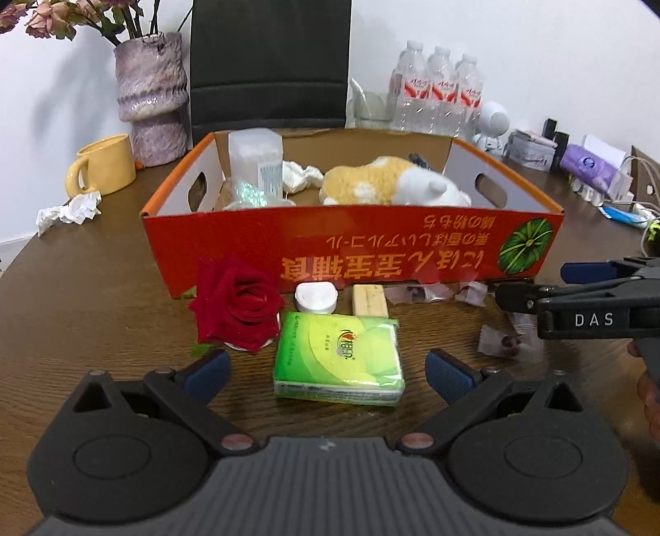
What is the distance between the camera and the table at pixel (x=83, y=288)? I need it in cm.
21.7 cm.
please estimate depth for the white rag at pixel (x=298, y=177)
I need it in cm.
33.6 cm.
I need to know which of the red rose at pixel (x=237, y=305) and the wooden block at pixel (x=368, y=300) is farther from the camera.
The wooden block.
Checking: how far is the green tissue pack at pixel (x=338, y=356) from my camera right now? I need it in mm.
157 mm.
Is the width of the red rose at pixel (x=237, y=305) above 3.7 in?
Nope.
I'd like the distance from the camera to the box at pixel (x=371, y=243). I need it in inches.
8.0 in.
